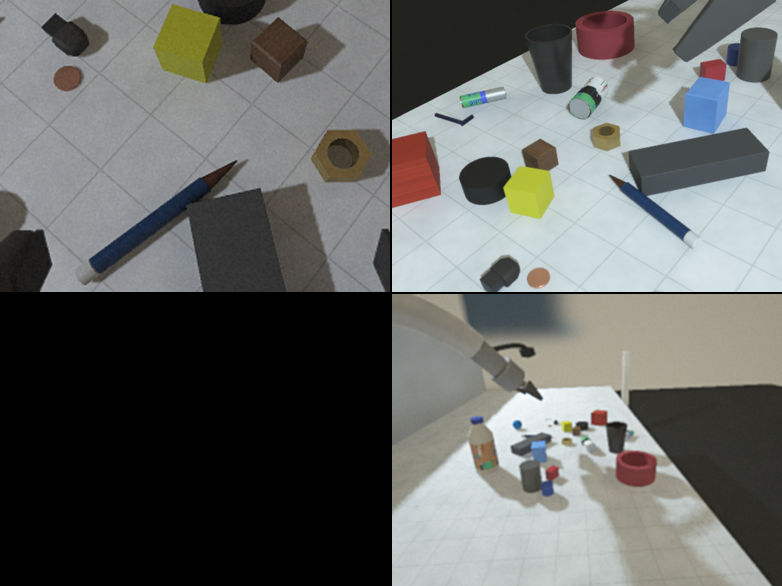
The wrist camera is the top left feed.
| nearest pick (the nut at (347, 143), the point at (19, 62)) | the nut at (347, 143) |
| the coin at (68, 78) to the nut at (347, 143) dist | 21 cm |
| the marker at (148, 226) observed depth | 27 cm |
